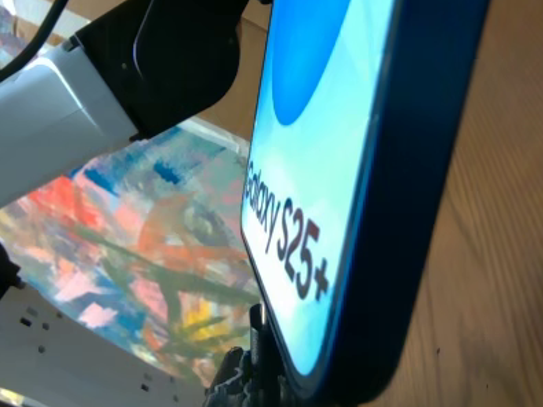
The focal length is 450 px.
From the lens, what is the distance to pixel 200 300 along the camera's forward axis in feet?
3.986

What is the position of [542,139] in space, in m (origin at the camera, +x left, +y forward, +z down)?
(-0.233, 0.393, -0.055)

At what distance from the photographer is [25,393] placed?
0.985 ft

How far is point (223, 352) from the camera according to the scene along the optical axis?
137.4 cm

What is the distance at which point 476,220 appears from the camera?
42.4 cm

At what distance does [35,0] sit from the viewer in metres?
0.728

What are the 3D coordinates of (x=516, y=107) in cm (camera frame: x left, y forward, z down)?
(-23.6, 44.1, -9.2)

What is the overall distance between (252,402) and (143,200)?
96.2cm

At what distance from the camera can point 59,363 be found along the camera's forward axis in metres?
0.312

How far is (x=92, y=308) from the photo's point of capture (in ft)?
4.233

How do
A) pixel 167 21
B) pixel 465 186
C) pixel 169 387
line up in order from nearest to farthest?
pixel 167 21 < pixel 169 387 < pixel 465 186

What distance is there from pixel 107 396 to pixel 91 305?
1.056 m

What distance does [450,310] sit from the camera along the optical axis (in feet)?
1.326

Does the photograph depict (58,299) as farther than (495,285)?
Yes

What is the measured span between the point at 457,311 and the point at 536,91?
21.8cm

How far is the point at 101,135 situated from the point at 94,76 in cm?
2.8

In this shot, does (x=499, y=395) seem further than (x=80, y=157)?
Yes

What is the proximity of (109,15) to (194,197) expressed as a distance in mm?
784

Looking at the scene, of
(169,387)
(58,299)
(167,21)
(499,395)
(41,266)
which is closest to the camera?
(167,21)

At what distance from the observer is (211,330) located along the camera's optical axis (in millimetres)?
1305

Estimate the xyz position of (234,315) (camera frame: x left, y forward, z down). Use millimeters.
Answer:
(104, 1241, 315)

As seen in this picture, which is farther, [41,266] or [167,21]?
[41,266]

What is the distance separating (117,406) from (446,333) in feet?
0.926
